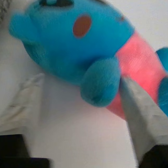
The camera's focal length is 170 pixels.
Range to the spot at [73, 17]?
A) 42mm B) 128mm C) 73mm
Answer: B)
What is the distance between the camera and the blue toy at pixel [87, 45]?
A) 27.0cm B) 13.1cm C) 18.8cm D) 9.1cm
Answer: B)
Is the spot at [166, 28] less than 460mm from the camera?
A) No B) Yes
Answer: B)
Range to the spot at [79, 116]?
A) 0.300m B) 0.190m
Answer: B)
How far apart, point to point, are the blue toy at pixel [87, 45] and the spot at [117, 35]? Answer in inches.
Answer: 1.0in
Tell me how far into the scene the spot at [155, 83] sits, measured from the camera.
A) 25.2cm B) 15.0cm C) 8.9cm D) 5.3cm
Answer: B)
